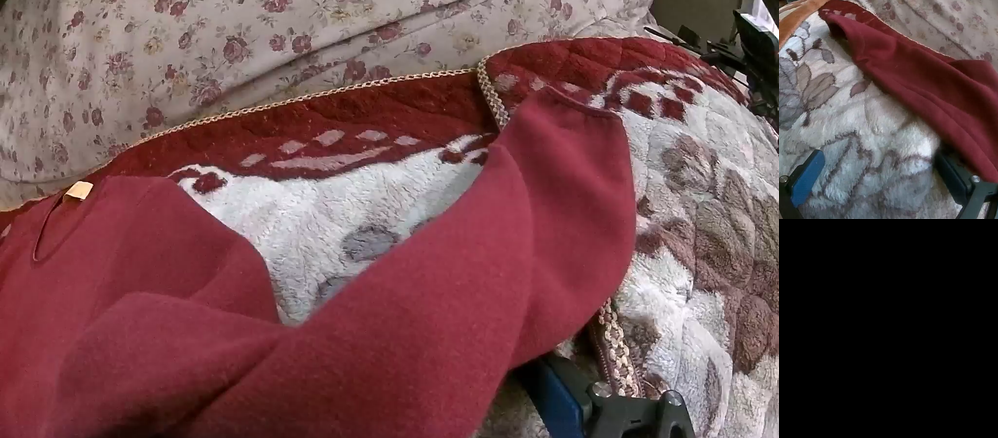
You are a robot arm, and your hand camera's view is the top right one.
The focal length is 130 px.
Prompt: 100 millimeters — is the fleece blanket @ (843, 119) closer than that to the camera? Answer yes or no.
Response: no

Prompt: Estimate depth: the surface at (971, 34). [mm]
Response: 220 millimeters from the camera.

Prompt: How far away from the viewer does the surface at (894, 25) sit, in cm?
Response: Somewhere near 28.6 centimeters.

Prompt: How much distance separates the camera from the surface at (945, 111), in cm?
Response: Its depth is about 11.0 centimeters.

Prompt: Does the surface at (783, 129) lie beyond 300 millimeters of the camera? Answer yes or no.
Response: no

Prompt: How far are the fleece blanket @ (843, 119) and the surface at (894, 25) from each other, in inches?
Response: approx 11.1 inches

